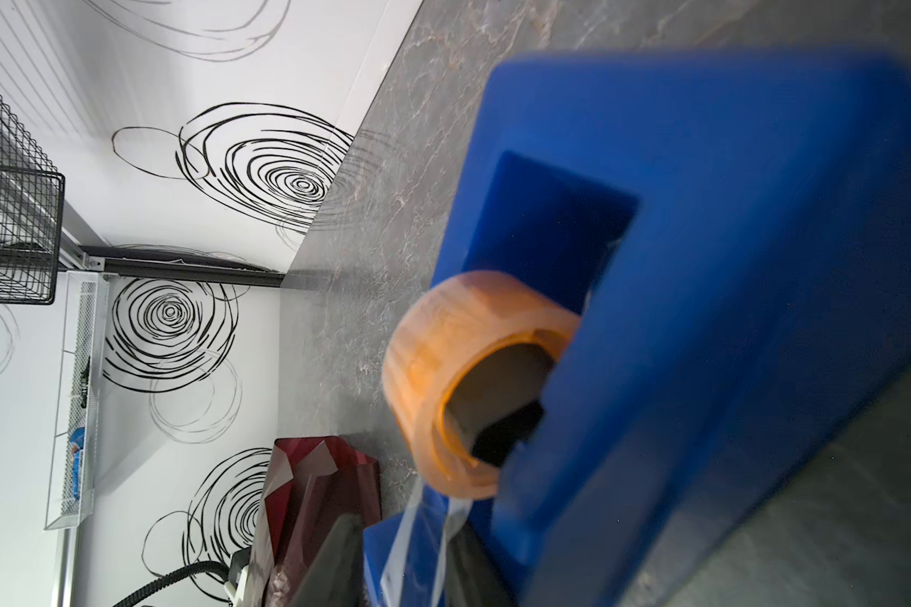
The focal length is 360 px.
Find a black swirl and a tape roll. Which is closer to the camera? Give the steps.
Black swirl: at (172, 321), depth ≈ 86.1 cm
Tape roll: at (480, 314), depth ≈ 6.7 cm
Compare the depths: 6.7 < 86.1
Answer: tape roll
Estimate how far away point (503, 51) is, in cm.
17.1
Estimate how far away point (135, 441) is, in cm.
79.8
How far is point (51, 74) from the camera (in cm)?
37.0
